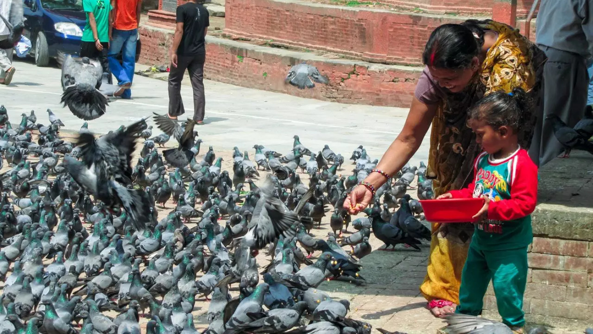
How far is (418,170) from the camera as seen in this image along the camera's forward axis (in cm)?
976

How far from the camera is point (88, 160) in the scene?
6.45 meters

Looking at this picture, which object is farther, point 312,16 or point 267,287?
point 312,16

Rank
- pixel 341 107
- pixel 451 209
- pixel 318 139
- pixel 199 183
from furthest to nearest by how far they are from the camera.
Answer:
pixel 341 107
pixel 318 139
pixel 199 183
pixel 451 209

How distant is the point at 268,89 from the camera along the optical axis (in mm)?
16344

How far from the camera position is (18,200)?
8.87 meters

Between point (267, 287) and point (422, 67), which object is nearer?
point (267, 287)

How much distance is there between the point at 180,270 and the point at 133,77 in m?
10.0

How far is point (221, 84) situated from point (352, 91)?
3.38 meters

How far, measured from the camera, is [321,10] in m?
16.1

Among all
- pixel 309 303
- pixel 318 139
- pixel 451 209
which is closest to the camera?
pixel 451 209

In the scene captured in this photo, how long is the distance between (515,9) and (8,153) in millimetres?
7670

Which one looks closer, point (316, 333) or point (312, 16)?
point (316, 333)

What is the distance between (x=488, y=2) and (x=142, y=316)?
1092 centimetres

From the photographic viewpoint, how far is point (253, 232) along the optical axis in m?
6.48

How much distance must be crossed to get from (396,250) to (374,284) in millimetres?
1218

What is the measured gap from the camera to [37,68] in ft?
59.8

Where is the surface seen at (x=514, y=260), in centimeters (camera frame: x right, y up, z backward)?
(110, -47, -425)

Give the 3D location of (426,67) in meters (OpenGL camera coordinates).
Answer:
(0.73, 0.56, -4.70)

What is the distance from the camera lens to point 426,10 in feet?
50.5

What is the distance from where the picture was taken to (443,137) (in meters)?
5.03

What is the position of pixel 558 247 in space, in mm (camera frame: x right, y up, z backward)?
(1473, -455, -4734)

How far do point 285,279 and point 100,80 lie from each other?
4.77 metres
